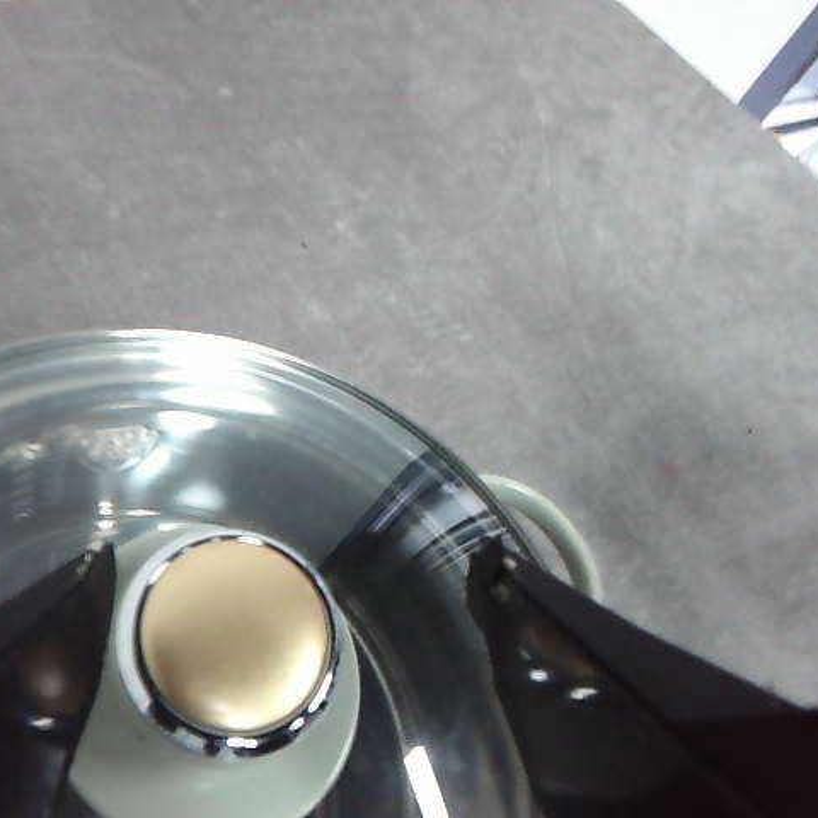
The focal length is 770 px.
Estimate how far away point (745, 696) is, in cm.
8.1
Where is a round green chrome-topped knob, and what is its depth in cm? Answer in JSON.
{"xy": [236, 636], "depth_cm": 15.3}
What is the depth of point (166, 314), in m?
0.446
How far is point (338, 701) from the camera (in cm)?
17.4
